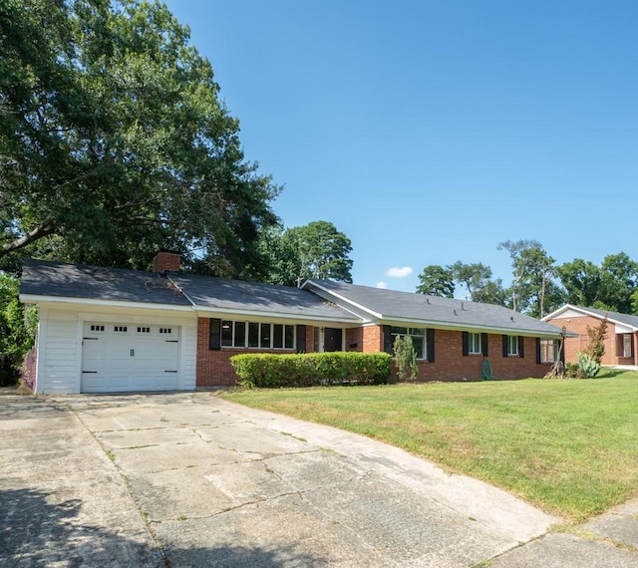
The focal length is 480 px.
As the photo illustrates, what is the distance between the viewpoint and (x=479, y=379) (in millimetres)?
21125

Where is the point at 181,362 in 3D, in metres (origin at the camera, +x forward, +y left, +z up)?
(15.17, 4.37, -2.49)

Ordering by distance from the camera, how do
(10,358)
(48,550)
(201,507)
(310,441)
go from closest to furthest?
(48,550) < (201,507) < (310,441) < (10,358)

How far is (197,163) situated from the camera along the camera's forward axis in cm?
1989

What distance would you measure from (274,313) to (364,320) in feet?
13.2

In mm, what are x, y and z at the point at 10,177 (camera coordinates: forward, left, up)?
(18094, 11724, 4034)

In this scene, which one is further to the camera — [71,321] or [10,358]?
[10,358]

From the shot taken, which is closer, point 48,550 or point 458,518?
point 48,550

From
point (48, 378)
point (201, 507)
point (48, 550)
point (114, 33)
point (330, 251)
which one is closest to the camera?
point (48, 550)

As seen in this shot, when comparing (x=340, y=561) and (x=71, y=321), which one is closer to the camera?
(x=340, y=561)

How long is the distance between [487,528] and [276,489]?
6.68 ft

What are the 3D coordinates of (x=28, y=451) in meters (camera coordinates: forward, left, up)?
(6.01, 3.67, -2.12)

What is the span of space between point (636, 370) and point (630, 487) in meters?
29.6

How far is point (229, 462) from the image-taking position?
5730 millimetres

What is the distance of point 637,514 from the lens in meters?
4.61

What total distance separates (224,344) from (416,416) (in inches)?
347

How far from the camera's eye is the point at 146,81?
1912 cm

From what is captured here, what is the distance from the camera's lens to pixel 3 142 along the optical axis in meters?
15.0

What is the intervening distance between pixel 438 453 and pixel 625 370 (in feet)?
95.8

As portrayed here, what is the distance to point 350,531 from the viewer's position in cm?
402

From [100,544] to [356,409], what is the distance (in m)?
6.50

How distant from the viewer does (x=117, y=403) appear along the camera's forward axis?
36.6 ft

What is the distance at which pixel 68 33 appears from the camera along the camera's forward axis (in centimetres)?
1998
